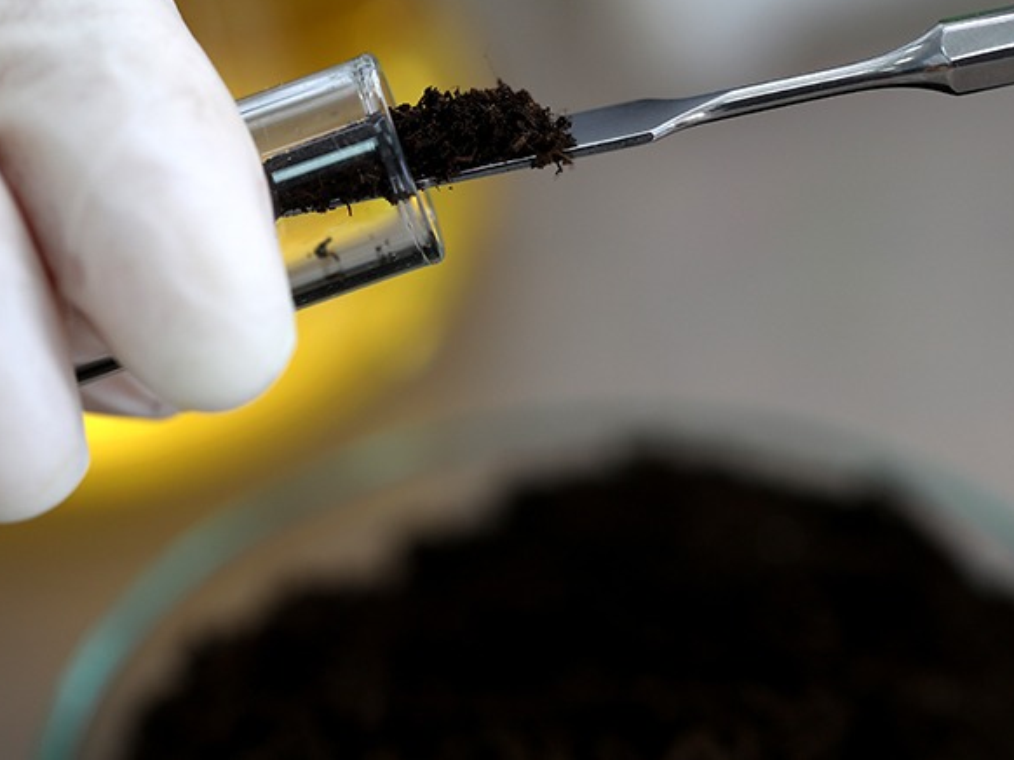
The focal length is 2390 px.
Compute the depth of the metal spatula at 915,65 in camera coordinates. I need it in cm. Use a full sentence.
From the viewpoint of this photo, the metal spatula at 915,65 is 20.1 centimeters away.
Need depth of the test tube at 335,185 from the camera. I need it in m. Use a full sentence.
The test tube at 335,185 appears at a camera distance of 0.203 meters.
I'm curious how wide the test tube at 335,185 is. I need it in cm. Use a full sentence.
A grasp on the test tube at 335,185 requires a jaw opening of about 1.9 centimeters.
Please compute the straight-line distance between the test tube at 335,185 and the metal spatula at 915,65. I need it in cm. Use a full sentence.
The distance separating the test tube at 335,185 and the metal spatula at 915,65 is roughly 5.0 centimeters.
